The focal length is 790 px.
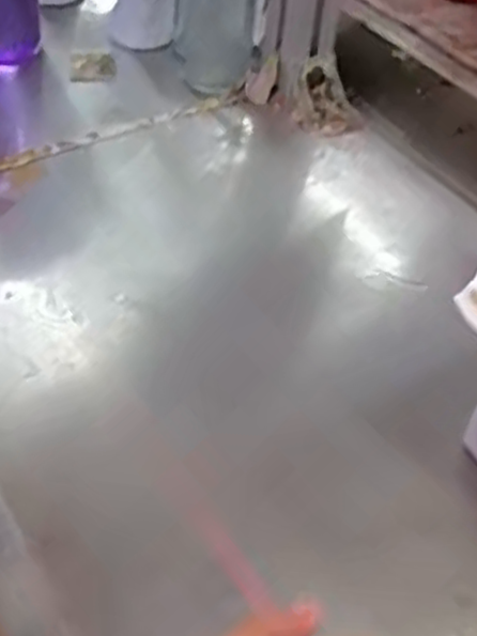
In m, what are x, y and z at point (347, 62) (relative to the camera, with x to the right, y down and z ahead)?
(0.091, -0.218, 0.683)

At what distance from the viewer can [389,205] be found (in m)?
0.57

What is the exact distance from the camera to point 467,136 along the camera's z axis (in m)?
0.62

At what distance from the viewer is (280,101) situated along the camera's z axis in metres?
0.64

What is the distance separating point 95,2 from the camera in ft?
2.51

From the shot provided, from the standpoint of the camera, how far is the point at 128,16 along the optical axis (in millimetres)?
689

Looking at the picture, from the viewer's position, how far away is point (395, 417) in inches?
20.11

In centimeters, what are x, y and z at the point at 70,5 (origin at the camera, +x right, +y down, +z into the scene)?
(-15.8, -29.2, 72.6)

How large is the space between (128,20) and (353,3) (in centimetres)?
19.3

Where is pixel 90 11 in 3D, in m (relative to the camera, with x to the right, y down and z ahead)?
(-0.143, -0.295, 0.750)

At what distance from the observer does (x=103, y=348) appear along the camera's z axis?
46.9 centimetres

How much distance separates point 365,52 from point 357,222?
0.19 metres

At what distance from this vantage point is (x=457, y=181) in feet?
2.12

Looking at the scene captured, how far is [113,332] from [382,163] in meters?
0.26

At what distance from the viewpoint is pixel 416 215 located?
571mm
